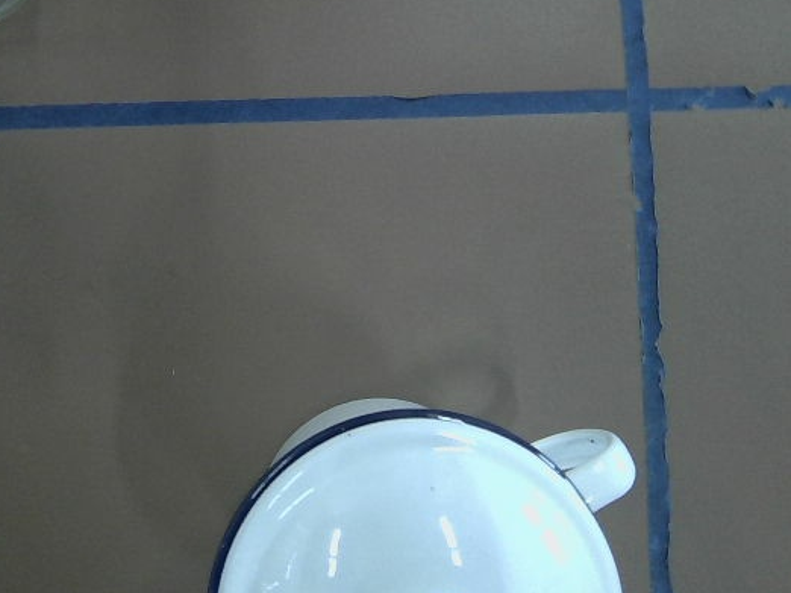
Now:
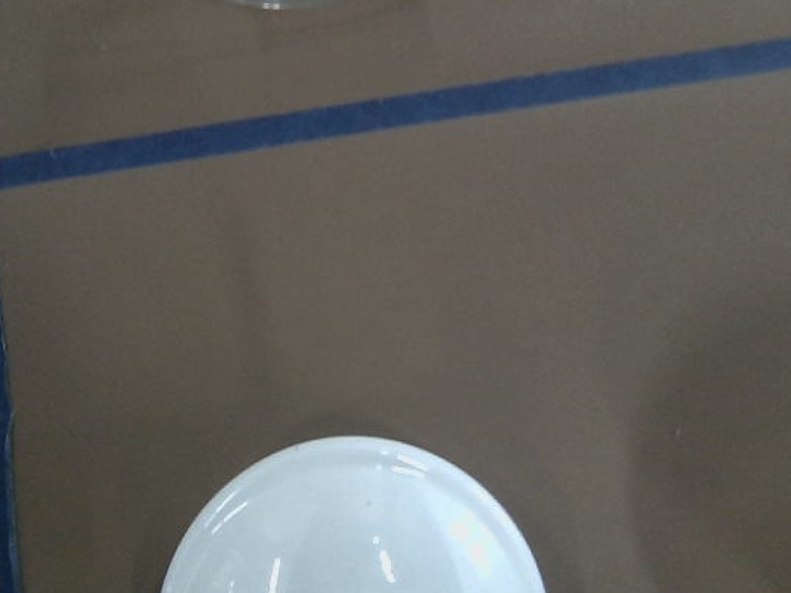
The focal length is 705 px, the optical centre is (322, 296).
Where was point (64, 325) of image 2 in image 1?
out of view
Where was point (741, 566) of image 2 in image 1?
[201, 474]
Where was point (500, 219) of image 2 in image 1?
[68, 206]
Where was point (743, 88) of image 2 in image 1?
[262, 131]
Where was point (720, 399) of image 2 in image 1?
[206, 355]
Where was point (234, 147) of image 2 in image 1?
out of view
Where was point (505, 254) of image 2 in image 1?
[67, 232]
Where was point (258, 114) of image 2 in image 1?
out of view
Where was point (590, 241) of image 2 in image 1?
[130, 231]
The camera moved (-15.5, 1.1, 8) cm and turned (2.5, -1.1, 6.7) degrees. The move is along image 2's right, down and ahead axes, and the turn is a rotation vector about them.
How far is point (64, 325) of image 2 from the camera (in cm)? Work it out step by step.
In image 1: out of view, so can't triangulate
Depth by eye ≈ 21.0 cm
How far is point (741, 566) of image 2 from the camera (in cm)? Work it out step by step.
In image 1: (201, 474)
Lens distortion: small
Corrected for the turn = (201, 474) rotated by (-2.5, 1.1, -6.7) degrees = (237, 519)
Parallax in x = 237 − 741 = -504 px
Pixels from centre = 237 − 322 = -85 px
Depth = (focal length × move right − pixels from centre × move ahead) / parallax = (705 × (-15.5) − (-85) × 8) / (-504) = (-10927.5 − (-680)) / (-504) = -10247.5 / (-504) = 20.3 cm
